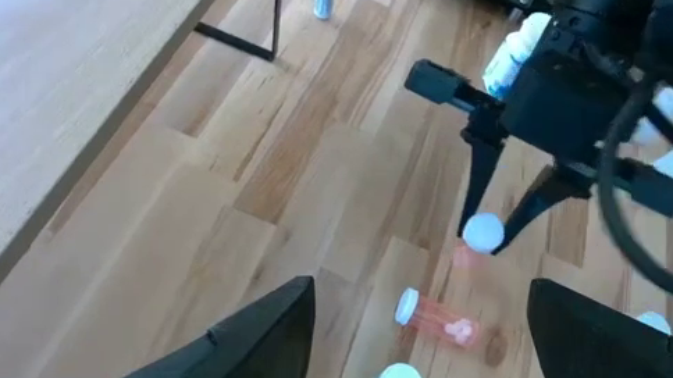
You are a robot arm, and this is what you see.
[request] If you want to line up with the white bottle at 520,42, is it a left or a right move?
[reply] right
[request] What forward distance along the tool axis separates the fingertips from the pink bottle at 422,314? I need it in inches. Number only.
[reply] 8.3
[request] In the gripper's own frame, what's the up/down move from the current aim to the white bottle at 520,42? I need it in inches. Number only. Use signs: + is down.
[reply] -2.8
[request] The white bottle at 520,42: how far in front of the fingers, along the direction the hand points? I need it in inches. Number only.
[reply] 13.8
